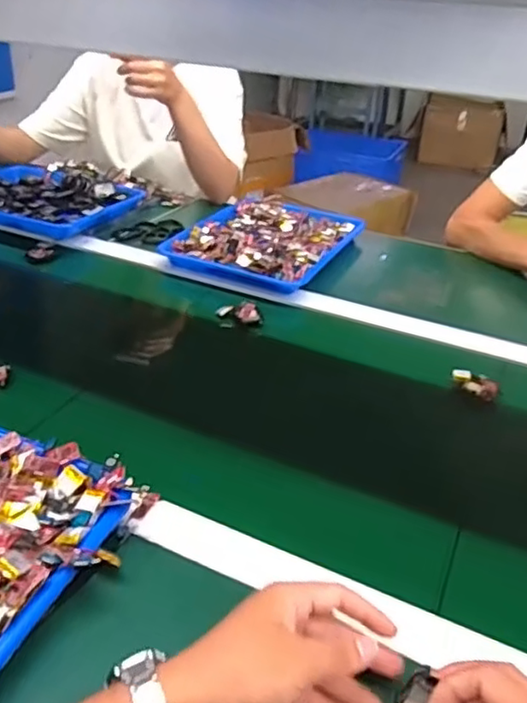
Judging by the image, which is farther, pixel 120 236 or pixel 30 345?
pixel 30 345

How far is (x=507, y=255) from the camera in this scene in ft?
3.15

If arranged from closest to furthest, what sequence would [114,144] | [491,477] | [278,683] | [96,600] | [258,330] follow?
1. [278,683]
2. [96,600]
3. [258,330]
4. [491,477]
5. [114,144]

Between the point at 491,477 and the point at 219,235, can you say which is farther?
the point at 491,477

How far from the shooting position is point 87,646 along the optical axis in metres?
0.43

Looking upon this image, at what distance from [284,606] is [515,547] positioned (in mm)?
816

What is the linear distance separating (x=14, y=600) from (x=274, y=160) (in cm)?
233.5

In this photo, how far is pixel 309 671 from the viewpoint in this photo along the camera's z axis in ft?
1.14

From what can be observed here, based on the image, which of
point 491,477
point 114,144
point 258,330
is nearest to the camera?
point 258,330

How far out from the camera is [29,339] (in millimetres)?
1294

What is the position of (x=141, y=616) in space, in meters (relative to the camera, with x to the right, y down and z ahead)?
(-0.088, 0.191, 0.452)

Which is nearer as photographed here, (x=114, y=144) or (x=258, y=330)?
(x=258, y=330)

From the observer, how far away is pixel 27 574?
42.4 centimetres

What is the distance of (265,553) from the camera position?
554 mm

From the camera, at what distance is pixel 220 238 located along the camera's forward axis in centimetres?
95.2

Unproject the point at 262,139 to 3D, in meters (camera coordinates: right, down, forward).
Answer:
(-0.004, -0.897, 2.561)

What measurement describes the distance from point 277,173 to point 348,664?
2.38 m

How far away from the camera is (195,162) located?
1075 mm

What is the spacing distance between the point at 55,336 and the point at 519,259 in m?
0.94

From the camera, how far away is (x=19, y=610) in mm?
414

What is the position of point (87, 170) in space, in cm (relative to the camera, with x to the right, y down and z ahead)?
(-34.4, -35.4, 118.1)

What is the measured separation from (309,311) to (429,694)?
555 millimetres

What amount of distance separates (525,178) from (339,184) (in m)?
1.60
